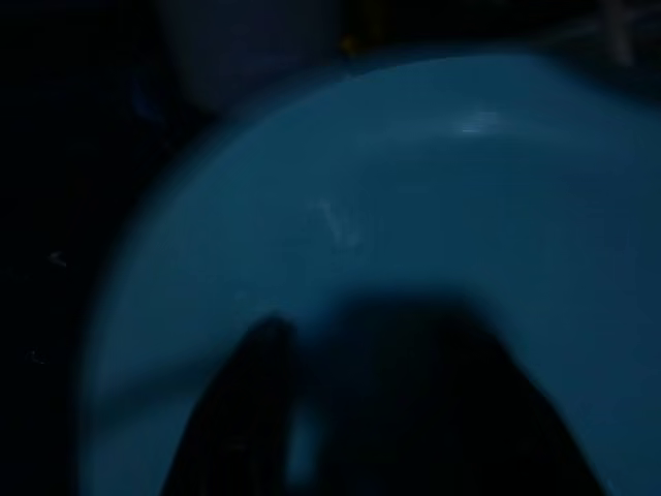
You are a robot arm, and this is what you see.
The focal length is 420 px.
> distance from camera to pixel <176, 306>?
103 millimetres.
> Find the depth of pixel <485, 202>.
117 millimetres.
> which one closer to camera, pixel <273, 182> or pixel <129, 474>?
Pixel <129, 474>.
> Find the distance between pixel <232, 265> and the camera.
112 millimetres.
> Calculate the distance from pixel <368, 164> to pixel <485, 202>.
35 millimetres.
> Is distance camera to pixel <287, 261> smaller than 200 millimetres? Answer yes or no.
Yes.
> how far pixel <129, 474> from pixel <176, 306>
37 millimetres.
